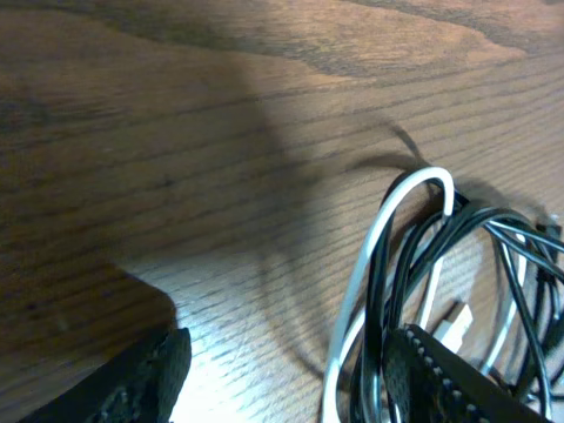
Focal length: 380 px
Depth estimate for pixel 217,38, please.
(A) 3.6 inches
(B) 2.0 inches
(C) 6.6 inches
A
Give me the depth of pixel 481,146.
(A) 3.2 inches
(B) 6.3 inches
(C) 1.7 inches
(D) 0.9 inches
B
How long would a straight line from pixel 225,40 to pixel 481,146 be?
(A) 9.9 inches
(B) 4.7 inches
B
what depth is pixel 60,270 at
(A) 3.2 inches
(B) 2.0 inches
A
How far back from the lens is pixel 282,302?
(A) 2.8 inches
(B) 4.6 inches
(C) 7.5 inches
B
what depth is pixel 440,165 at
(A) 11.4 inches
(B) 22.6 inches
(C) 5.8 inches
C
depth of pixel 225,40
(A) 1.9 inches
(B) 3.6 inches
B
